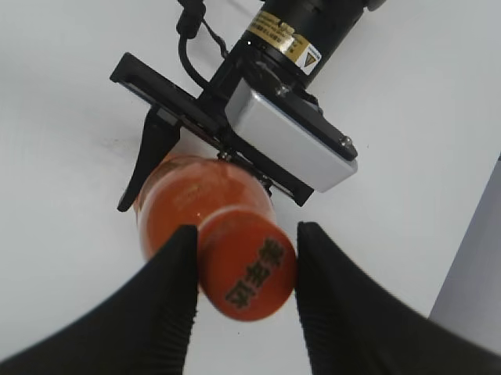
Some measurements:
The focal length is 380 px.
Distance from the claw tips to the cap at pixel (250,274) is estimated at 11 mm.
